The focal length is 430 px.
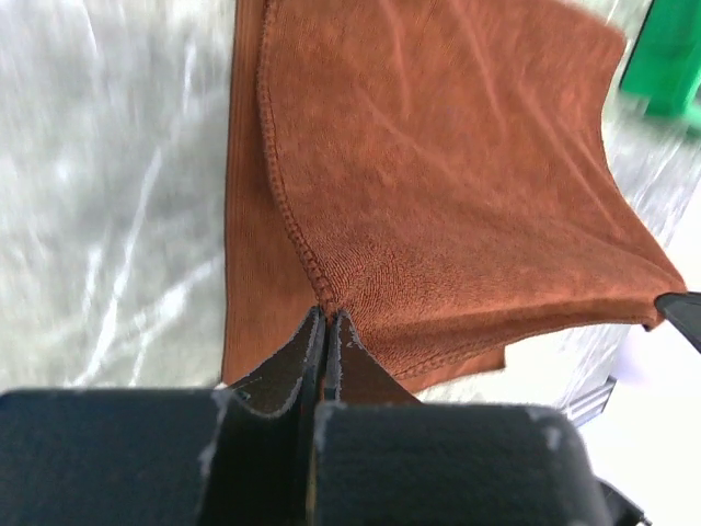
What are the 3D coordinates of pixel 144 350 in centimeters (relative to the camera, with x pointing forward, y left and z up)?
(22.1, 10.6, -4.4)

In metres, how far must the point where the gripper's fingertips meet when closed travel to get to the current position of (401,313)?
0.036

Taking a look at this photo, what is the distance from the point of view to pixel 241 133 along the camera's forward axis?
205 mm

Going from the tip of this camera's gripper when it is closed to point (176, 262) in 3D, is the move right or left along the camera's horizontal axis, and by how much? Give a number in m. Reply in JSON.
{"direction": "left", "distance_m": 0.080}

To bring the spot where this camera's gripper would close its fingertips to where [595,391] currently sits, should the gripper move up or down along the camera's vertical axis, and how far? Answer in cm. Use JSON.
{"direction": "down", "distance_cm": 19.4}

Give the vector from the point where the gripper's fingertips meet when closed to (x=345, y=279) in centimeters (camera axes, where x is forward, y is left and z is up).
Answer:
(1.1, -0.5, 1.2)

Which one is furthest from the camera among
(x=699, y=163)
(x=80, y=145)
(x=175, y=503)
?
(x=699, y=163)

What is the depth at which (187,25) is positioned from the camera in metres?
0.176

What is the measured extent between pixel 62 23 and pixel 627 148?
485 mm

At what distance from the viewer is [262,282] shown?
0.240 metres

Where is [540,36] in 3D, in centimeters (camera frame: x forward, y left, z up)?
(28.8, -13.0, 15.5)

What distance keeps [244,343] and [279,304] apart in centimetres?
3.2

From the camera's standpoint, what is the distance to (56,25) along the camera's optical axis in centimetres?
15.3

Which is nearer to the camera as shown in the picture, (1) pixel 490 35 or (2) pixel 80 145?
(2) pixel 80 145

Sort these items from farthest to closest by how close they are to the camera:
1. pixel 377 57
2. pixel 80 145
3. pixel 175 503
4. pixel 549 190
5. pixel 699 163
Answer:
pixel 699 163 → pixel 549 190 → pixel 377 57 → pixel 80 145 → pixel 175 503

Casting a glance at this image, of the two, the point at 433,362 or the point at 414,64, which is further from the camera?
the point at 414,64

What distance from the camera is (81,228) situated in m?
0.183

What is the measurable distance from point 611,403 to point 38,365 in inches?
34.03

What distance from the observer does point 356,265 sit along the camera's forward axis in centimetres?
17.0

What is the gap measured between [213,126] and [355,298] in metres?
0.108

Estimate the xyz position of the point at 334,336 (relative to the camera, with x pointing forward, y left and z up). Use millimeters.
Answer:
(114, 4, -19)

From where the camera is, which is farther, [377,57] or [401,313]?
[377,57]

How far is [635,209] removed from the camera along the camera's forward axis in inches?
20.22

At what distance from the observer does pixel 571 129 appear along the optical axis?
1.102ft

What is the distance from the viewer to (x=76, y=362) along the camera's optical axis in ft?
0.669

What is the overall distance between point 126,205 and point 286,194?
2.81 inches

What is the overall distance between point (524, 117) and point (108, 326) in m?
0.292
